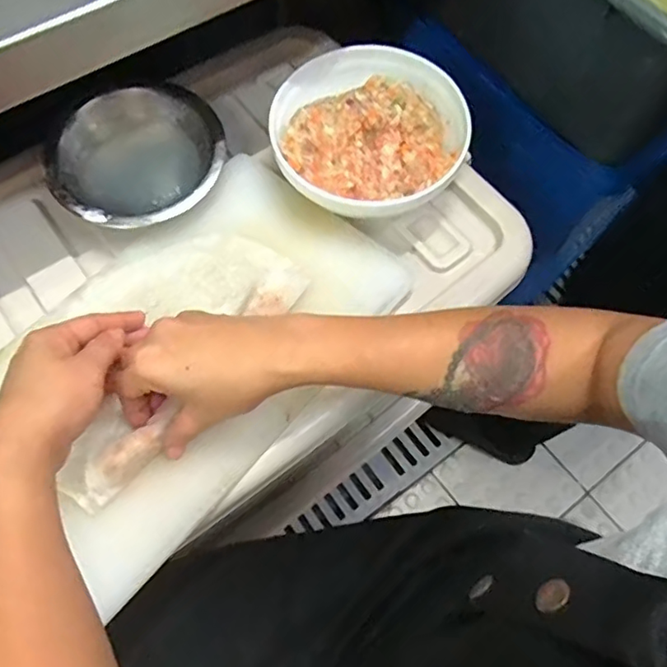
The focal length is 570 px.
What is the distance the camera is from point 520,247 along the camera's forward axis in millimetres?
520

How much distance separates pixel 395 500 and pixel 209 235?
0.762m

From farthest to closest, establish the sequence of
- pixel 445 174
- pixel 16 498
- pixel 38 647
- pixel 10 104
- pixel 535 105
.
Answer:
pixel 535 105, pixel 10 104, pixel 445 174, pixel 16 498, pixel 38 647

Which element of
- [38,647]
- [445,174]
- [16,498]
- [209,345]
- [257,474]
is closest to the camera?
[38,647]

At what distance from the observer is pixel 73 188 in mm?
492

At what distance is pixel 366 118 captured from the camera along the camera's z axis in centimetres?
47.9

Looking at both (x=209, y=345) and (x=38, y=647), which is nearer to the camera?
(x=38, y=647)

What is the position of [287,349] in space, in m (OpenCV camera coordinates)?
(-0.028, 0.010, 0.345)

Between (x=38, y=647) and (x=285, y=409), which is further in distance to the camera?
(x=285, y=409)

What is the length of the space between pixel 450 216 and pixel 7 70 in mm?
442

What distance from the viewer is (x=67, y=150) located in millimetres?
487

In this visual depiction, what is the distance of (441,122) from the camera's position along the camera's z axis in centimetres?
51.8

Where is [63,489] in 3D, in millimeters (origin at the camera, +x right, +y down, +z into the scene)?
(-186, 108, 393)

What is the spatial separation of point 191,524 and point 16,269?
27.7 centimetres

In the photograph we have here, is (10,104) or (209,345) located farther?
(10,104)

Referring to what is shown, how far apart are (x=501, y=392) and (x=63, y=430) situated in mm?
262

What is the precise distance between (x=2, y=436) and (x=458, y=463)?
3.012ft

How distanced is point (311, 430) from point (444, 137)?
288 mm

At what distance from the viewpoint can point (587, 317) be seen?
35.5 centimetres

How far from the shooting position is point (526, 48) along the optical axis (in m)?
0.604

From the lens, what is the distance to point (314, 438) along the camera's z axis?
1.429ft

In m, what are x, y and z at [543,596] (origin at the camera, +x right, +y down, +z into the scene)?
(0.080, 0.100, 0.216)

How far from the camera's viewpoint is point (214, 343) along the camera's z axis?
35.0 centimetres
